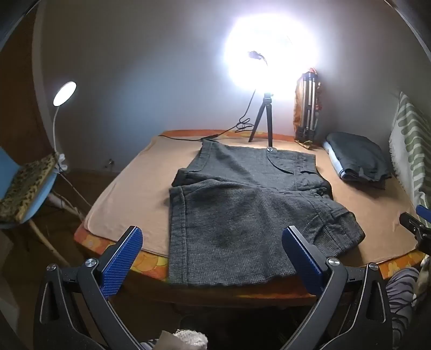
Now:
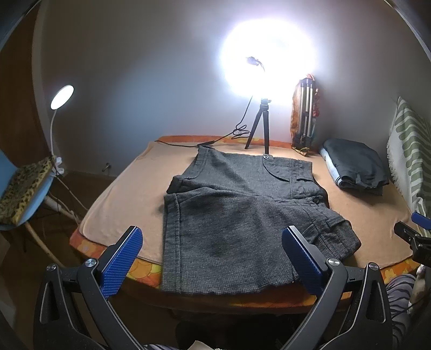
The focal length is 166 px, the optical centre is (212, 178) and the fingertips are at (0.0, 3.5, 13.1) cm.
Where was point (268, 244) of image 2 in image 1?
[274, 235]
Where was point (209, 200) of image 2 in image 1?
[215, 192]
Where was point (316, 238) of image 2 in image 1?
[321, 229]
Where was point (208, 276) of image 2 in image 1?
[215, 268]
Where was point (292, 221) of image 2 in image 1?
[297, 212]
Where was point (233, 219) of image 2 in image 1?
[239, 210]
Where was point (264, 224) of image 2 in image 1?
[270, 215]
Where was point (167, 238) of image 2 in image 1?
[173, 231]
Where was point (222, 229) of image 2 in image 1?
[228, 221]
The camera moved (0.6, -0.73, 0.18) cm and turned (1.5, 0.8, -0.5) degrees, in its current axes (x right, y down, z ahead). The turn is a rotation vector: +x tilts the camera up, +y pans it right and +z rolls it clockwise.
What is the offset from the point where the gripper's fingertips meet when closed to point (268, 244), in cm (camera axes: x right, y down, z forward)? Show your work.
Same point in image 1: (274, 235)
Lens distortion: too large to triangulate
Estimated depth: about 26.2 cm
Right of the camera: about 9.9 cm
Down from the camera: about 11.5 cm
From the fingertips = (right, down, depth) - fingertips = (9.9, 11.5, 26.2) - (0.0, 3.5, 13.1) = (9.9, 8.0, 13.1) cm
Between the fingers? no
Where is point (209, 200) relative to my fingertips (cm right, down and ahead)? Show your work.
Same point in image 1: (215, 192)
Lens distortion: small
With the camera's turn undone = (215, 192) rotated by (-1.5, -0.8, 0.5) degrees = (213, 196)
Shift in x = 213 - 209 = 4 px, too small to triangulate
Estimated depth: about 33.4 cm
Right of the camera = (x - centre x) * depth / focal length = (209 - 212) * 33.4 / 166 = -0.6 cm
Down from the camera = (y - centre y) * depth / focal length = (200 - 178) * 33.4 / 166 = 4.4 cm
From the fingertips = (right, down, depth) - fingertips = (-0.6, 4.4, 33.4) - (0.0, 3.5, 13.1) = (-0.6, 0.9, 20.3) cm
Between the fingers? no
